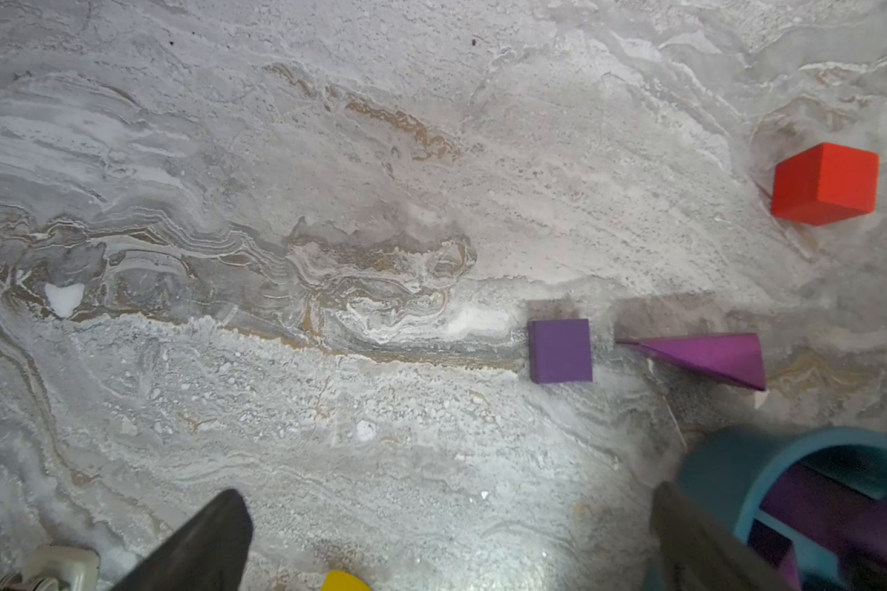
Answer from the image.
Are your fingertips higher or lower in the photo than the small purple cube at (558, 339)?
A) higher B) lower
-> B) lower
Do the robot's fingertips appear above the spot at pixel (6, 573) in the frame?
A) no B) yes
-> B) yes
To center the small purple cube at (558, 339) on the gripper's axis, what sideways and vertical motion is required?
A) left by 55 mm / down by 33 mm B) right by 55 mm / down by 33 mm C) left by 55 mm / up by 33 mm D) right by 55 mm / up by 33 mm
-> B) right by 55 mm / down by 33 mm
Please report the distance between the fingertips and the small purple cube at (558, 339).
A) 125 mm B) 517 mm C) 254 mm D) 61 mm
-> A) 125 mm
